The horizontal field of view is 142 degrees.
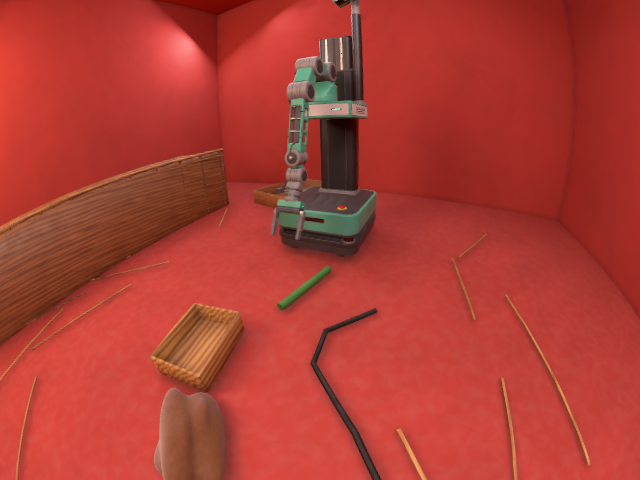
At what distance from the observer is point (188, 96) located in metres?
2.350

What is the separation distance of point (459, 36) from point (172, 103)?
114.56 inches

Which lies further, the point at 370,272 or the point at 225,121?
the point at 225,121

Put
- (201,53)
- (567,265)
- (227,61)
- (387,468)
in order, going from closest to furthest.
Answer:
1. (387,468)
2. (567,265)
3. (201,53)
4. (227,61)

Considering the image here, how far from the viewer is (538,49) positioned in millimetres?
1241

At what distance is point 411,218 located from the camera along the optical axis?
6.085 feet

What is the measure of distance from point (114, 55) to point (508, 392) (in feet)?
11.079

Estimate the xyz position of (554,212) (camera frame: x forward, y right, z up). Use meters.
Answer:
(1.780, 2.296, 0.269)

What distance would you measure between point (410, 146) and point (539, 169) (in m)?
1.301

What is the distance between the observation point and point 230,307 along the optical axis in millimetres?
1007

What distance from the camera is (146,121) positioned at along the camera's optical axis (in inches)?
77.53

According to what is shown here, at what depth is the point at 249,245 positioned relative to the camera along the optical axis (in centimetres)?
152.5

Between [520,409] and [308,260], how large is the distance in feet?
3.790

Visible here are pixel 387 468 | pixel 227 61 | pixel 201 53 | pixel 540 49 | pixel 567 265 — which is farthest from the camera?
pixel 227 61

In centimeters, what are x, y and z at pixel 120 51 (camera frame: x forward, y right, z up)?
(141.8, -185.2, 175.0)

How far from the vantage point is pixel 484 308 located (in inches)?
36.05

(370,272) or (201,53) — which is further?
(201,53)

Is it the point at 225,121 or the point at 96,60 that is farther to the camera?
the point at 225,121

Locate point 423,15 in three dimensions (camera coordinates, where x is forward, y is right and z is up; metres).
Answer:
(1.573, 0.936, 2.030)

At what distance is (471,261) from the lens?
1261mm

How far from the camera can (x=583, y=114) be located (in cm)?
117.6

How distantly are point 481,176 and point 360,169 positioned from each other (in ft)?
3.919

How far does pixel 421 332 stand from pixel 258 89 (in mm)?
2860
